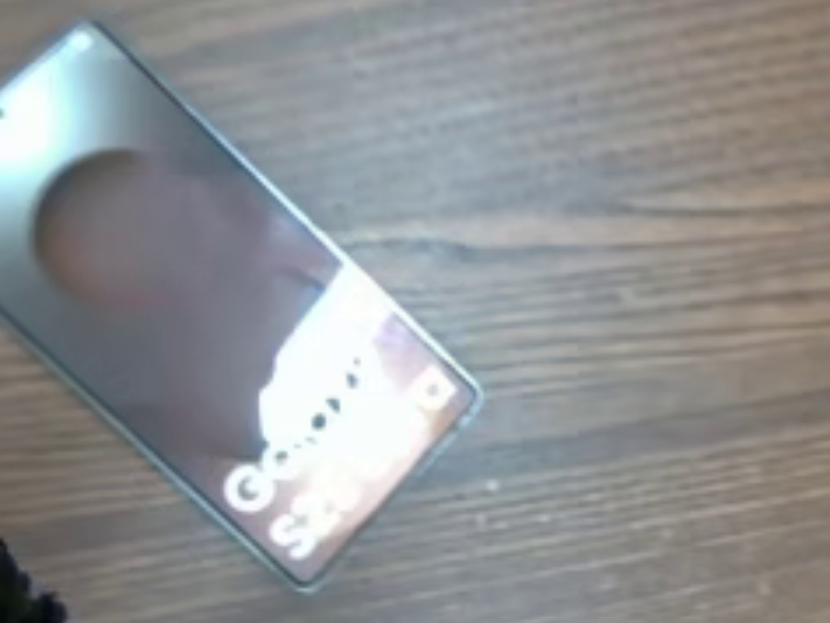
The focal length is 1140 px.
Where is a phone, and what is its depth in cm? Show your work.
Location: (92, 208)
Edge pixels: (87, 402), (282, 196)
Size in pixels = √((282 - 87)² + (402 - 196)²) = 284 px
True size ≈ 7.9 cm
Distance = focal length · true size / size in pixels = 1140 · 7.9 / 284 = 31.7 cm
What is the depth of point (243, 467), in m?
0.33
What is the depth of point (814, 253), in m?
0.40
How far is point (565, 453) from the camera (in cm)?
36.3
